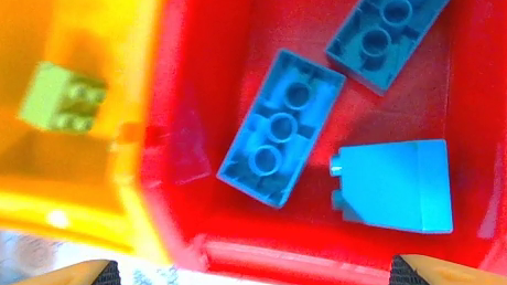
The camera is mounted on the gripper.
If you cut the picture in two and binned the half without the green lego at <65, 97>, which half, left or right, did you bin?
right

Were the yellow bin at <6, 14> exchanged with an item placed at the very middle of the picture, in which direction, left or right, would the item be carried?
left

